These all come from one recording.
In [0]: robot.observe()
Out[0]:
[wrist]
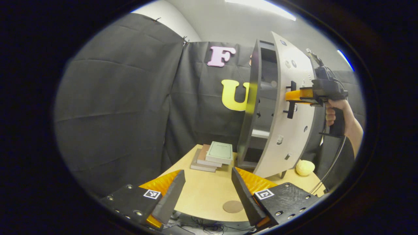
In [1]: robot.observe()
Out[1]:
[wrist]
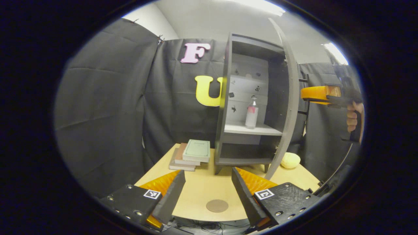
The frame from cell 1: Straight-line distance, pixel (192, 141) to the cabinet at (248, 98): twenty-four inches.
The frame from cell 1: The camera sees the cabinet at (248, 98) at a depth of thirty inches.
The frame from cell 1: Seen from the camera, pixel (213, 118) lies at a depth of thirty-eight inches.
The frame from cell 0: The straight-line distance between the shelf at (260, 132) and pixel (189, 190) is twenty-one inches.
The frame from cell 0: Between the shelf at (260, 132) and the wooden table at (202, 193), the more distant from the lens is the shelf.
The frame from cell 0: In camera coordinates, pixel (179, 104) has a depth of thirty-nine inches.
